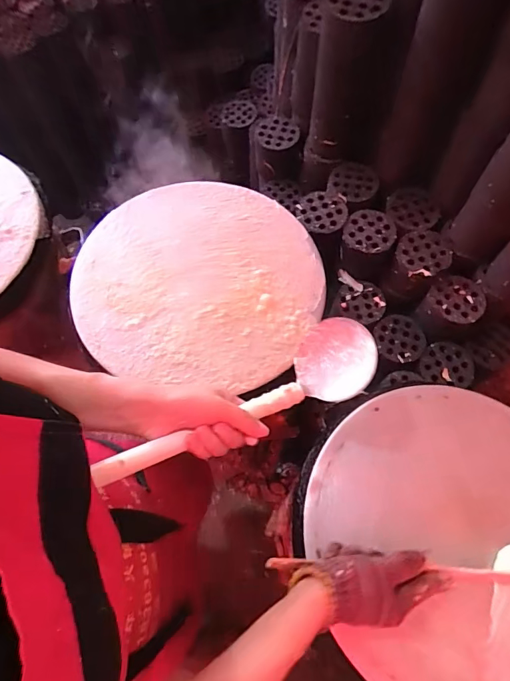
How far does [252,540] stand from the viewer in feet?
3.807

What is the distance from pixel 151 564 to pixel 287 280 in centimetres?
40.6

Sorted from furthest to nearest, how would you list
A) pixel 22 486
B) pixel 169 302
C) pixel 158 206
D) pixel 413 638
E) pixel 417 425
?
1. pixel 158 206
2. pixel 169 302
3. pixel 417 425
4. pixel 413 638
5. pixel 22 486

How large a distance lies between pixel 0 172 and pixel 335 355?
652 mm

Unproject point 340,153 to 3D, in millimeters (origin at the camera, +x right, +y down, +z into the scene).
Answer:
(172, -376, 825)

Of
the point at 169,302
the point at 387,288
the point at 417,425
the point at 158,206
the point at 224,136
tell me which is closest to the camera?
the point at 417,425

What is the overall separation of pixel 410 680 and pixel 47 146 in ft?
5.053

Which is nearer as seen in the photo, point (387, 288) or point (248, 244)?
point (248, 244)

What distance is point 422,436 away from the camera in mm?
528

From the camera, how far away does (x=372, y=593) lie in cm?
39.0

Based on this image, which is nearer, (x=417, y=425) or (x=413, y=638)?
(x=413, y=638)

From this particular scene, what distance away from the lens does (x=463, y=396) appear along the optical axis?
572mm

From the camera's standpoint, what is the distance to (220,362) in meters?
0.562

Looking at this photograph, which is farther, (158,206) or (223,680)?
(158,206)

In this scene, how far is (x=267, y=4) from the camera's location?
3.920ft

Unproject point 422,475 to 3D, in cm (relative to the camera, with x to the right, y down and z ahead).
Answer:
(20.6, 16.6, 50.3)

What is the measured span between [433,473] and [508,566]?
0.393 feet

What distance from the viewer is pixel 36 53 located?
107.7cm

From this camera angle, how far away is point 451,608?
0.462 m

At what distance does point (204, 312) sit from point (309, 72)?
54.9 centimetres

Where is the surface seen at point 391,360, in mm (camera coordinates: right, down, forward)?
(258, 37, 778)

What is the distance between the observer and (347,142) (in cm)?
80.2

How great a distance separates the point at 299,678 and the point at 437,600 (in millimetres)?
453
